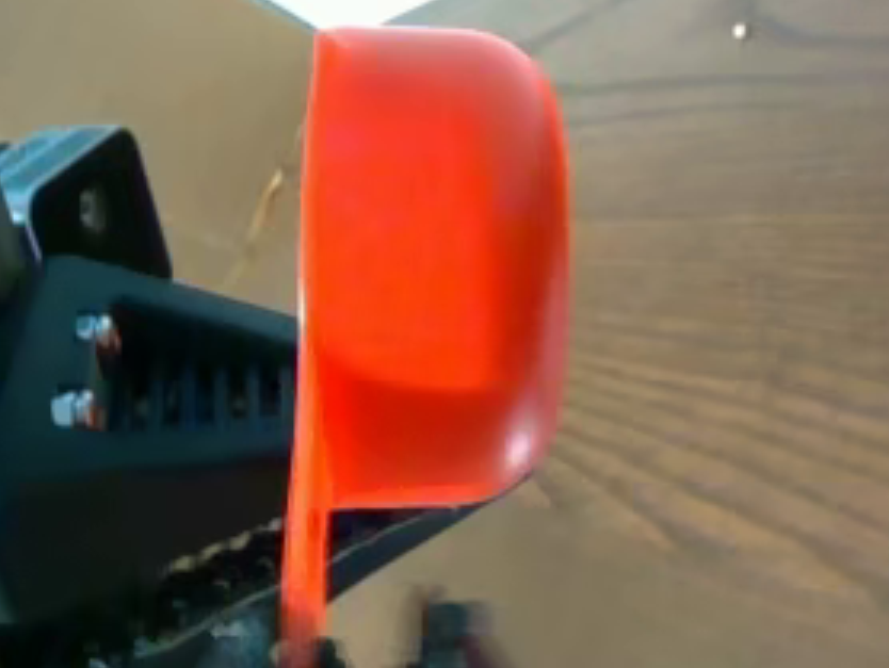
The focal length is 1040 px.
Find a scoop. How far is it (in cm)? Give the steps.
Location: (436, 151)
Endpoints: (298, 384), (557, 397)
Size in pixels = √((557 − 298)² + (397 − 384)²) = 259 px
Actual size ≈ 2.5 cm
Distance = focal length × actual size ÷ size in pixels = 1040 × 2.5 ÷ 259 = 10.0 cm
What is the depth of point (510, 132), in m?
0.100
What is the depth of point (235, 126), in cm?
92.3
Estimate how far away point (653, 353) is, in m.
0.442
